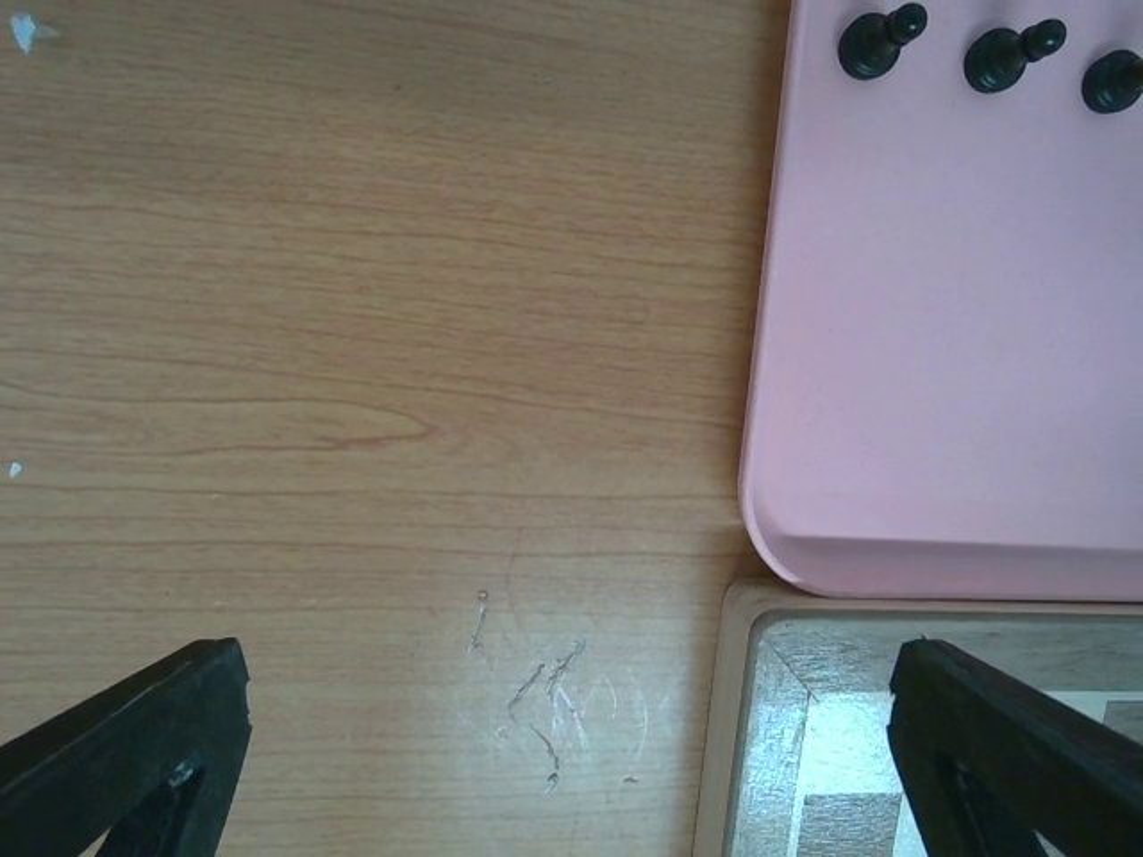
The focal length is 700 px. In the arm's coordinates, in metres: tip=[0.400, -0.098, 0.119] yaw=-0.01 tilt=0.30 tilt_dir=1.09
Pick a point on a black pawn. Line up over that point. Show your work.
Black pawn: pixel (870, 43)
Spot straight below the gripper: (518, 492)
Gap right in the picture ≈ 0.091 m
Gap up in the picture ≈ 0.118 m
Picture right, in the arm's axes = (cos(yaw), sin(yaw)) = (cos(-0.01), sin(-0.01)) = (1.000, -0.010)
Picture up, in the arm's axes = (-sin(yaw), cos(yaw)) = (0.010, 1.000)
Move = gap right × picture right + gap up × picture up = 0.091 × (1.000, -0.010) + 0.118 × (0.010, 1.000) = (0.092, 0.117) m
Goal = tip + move = (0.400, -0.098) + (0.092, 0.117) = (0.492, 0.019) m
Length of the move = √(0.092² + 0.117²) = 0.149 m
Lined up already (within 0.02 m)? 0.149 ≥ 0.02, so no
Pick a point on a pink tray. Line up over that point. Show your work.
Pink tray: pixel (942, 447)
Spot straight below the gripper: (518, 492)
Gap right in the picture ≈ 0.128 m
Gap up in the picture ≈ 0.010 m
Picture right, in the arm's axes = (cos(yaw), sin(yaw)) = (cos(-0.01), sin(-0.01)) = (1.000, -0.010)
Picture up, in the arm's axes = (-sin(yaw), cos(yaw)) = (0.010, 1.000)
Move = gap right × picture right + gap up × picture up = 0.128 × (1.000, -0.010) + 0.010 × (0.010, 1.000) = (0.128, 0.009) m
Goal = tip + move = (0.400, -0.098) + (0.128, 0.009) = (0.528, -0.089) m
Length of the move = √(0.128² + 0.009²) = 0.128 m
Lined up already (within 0.02 m)? 0.128 ≥ 0.02, so no
